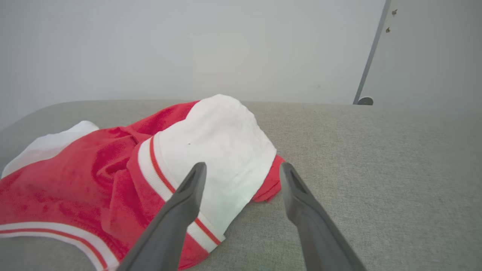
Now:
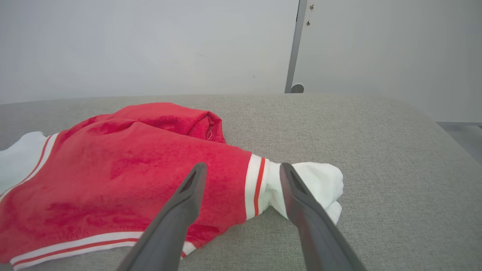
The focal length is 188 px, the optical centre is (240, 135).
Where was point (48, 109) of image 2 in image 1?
[119, 107]
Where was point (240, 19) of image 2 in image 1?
[311, 24]
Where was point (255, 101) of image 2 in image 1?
[333, 112]
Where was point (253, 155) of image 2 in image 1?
moved
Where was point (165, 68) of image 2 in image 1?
[226, 75]
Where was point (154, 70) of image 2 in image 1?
[215, 77]
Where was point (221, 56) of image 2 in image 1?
[285, 64]
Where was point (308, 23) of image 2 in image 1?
[387, 30]
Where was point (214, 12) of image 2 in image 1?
[284, 18]
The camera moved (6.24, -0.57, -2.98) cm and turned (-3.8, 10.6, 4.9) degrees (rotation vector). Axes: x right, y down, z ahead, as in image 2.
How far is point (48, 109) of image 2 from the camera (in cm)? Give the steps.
Match in image 1: (119, 107)
Lens distortion: too large to triangulate
Estimated depth ≈ 37.7 cm
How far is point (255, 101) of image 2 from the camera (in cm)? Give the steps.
Match in image 1: (333, 112)
Lens distortion: small
With the camera's turn undone = (333, 112) rotated by (3.8, -10.6, -4.9) degrees = (291, 95)
Parallax in x = 291 − 255 = 36 px
Pixels from centre = 291 − 240 = 51 px
Depth = (focal length × move right − pixels from centre × move ahead) / parallax = (188 × 6.24 − 51 × (-2.98)) / 36 = (1173.12 − (-151.98)) / 36 = 1325.1 / 36 = 36.8 cm
